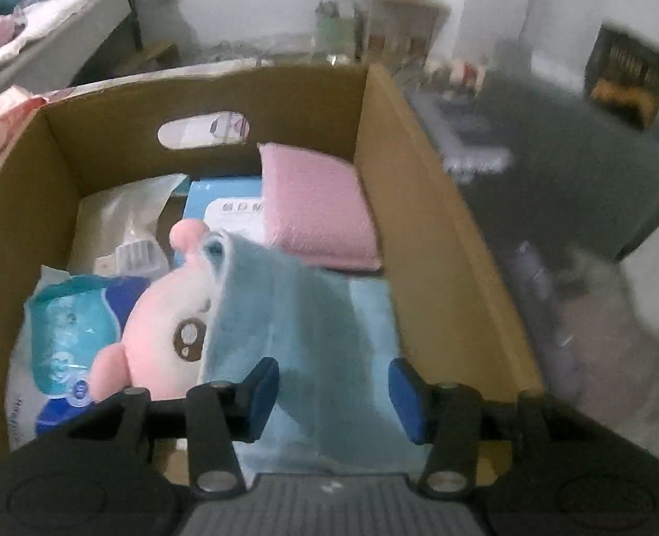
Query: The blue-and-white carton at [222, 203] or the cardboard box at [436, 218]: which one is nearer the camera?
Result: the cardboard box
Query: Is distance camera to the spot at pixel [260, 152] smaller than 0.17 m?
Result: no
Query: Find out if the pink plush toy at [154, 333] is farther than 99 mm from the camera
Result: yes
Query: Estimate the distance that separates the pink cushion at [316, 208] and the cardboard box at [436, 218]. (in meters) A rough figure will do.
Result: ~0.11 m
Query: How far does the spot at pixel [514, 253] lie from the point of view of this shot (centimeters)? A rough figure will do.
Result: ~39 cm
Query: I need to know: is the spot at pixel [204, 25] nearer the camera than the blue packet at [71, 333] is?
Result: no
